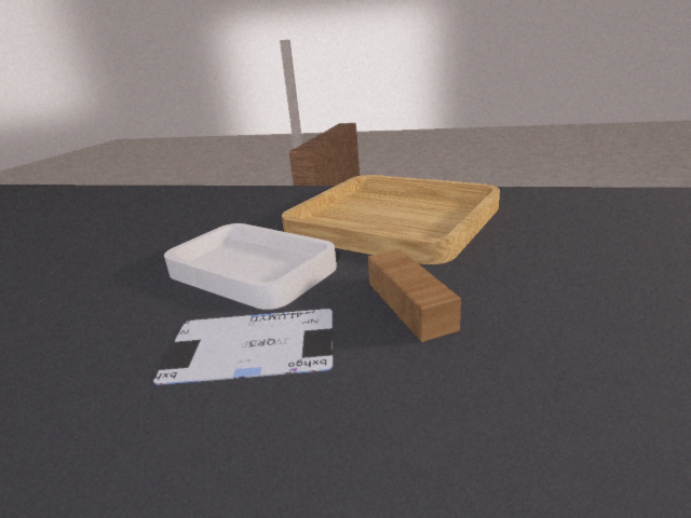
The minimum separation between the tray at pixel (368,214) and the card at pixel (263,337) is 3.0 inches.
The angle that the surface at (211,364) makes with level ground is 0°.
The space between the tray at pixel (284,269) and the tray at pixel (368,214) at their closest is 0.8 inches.
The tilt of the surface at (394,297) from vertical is 0°.
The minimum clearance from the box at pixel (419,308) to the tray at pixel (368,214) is 0.9 inches.
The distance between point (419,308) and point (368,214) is 7.4 inches.
